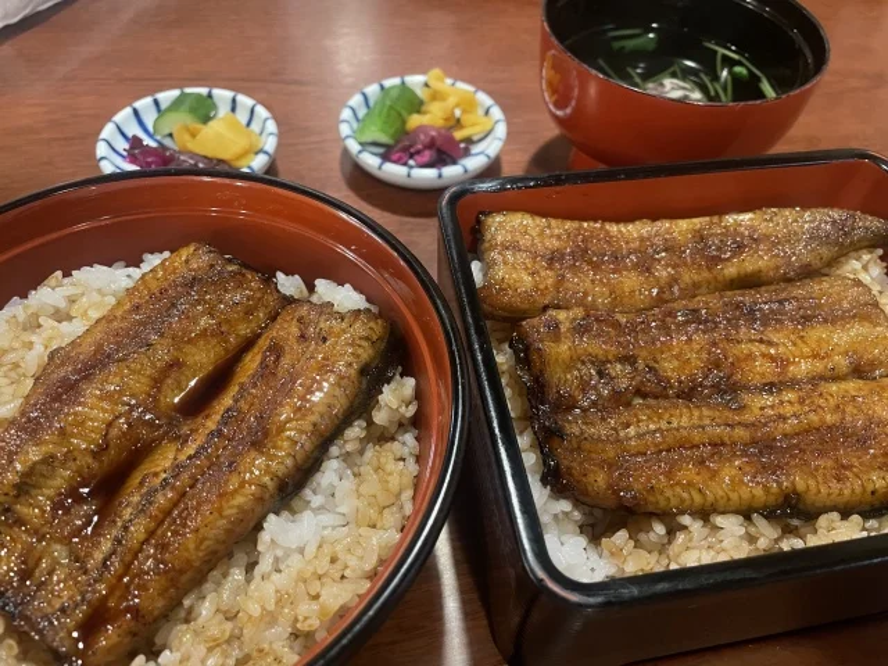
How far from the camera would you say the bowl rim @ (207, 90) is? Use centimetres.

51.9 cm

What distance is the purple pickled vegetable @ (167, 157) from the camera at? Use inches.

18.8 in

